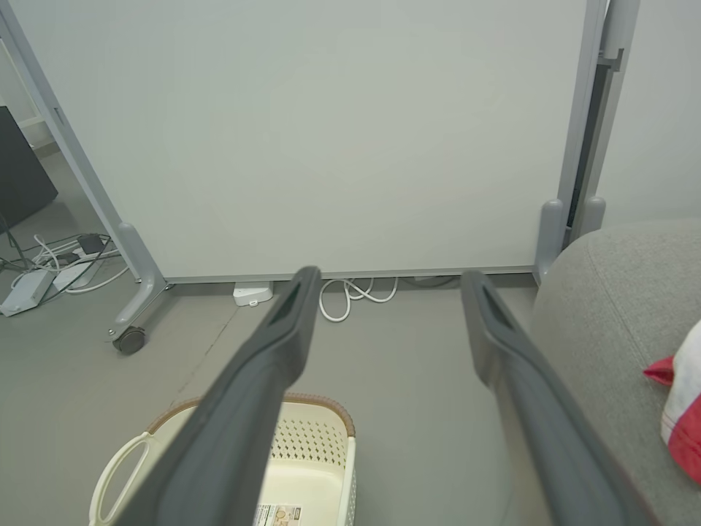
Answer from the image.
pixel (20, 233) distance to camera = 1611 mm
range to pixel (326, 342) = 788 mm
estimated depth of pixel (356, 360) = 736 mm
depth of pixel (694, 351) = 195 mm
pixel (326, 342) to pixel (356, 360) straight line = 86 mm
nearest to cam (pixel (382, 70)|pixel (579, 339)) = pixel (579, 339)
